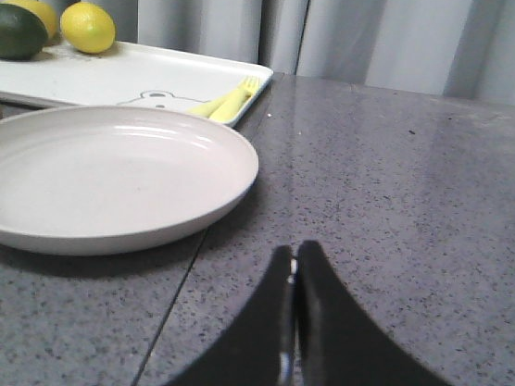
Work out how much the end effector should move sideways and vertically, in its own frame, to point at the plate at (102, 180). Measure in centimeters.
Left 14 cm / down 6 cm.

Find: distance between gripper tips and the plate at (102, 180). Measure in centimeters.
Around 26 cm.

